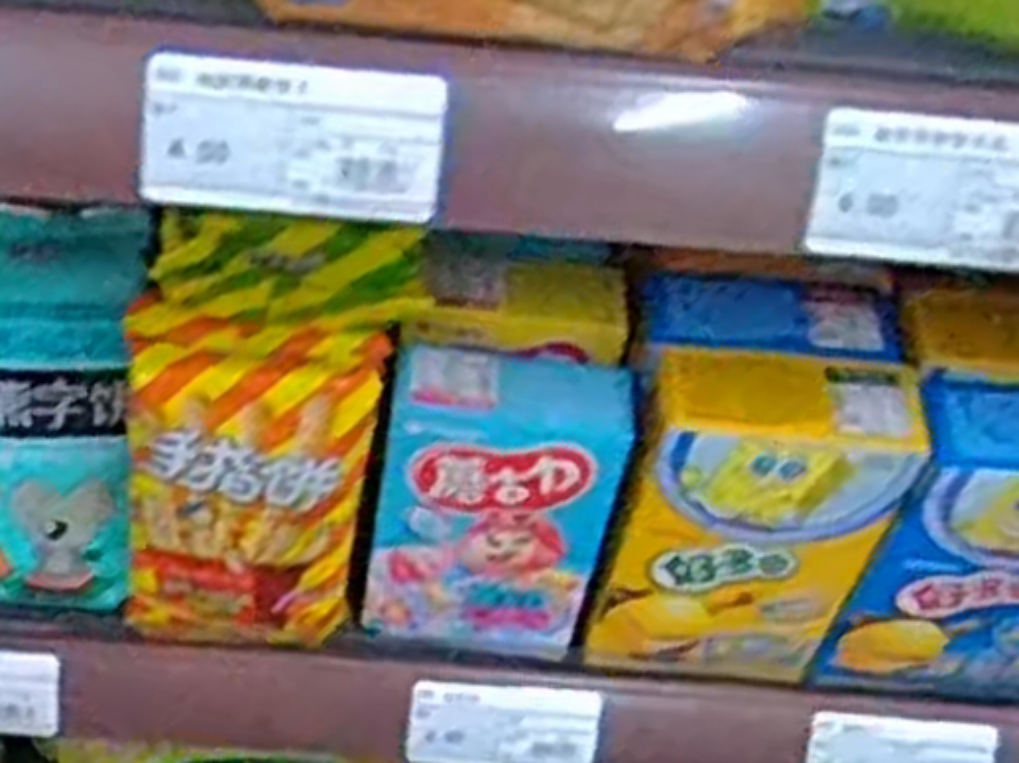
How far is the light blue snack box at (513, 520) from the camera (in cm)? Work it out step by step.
Edge pixels: (519, 354), (479, 650)
True size ≈ 11.8 cm
Size in pixels = √((519 − 479)² + (650 − 354)²) = 299 px
Focal length ≈ 1540 px
Distance = focal length × true size ÷ size in pixels = 1540 × 11.8 ÷ 299 = 60.8 cm
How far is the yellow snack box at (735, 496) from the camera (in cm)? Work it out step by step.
Edge pixels: (586, 661), (908, 369)
True size ≈ 16.7 cm
Size in pixels = √((908 − 586)² + (661 − 369)²) = 435 px
Distance = focal length × true size ÷ size in pixels = 1540 × 16.7 ÷ 435 = 59.1 cm
